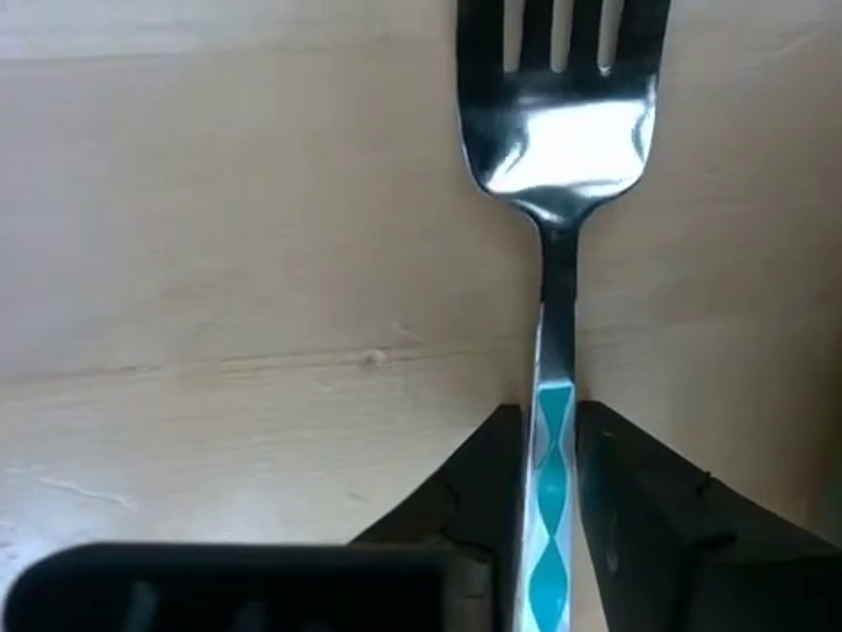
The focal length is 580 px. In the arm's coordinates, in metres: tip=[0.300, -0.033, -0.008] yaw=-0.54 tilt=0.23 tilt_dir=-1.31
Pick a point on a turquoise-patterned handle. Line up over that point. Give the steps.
Turquoise-patterned handle: pixel (550, 437)
Spot straight below the gripper: (535, 427)
Gap right in the picture ≈ 0.002 m
Gap up in the picture ≈ -0.002 m
Picture right, in the arm's axes = (cos(yaw), sin(yaw)) = (cos(-0.54), sin(-0.54)) = (0.858, -0.514)
Picture up, in the arm's axes = (-sin(yaw), cos(yaw)) = (0.514, 0.858)
Move = gap right × picture right + gap up × picture up = 0.002 × (0.858, -0.514) + (-0.002) × (0.514, 0.858) = (0.001, -0.003) m
New position = tip + move = (0.300, -0.033) + (0.001, -0.003) = (0.301, -0.036) m
Length of the move = √(0.001² + (-0.003)²) = 0.003 m
Lined up already (within 0.02 m)? 0.003 < 0.02, so yes
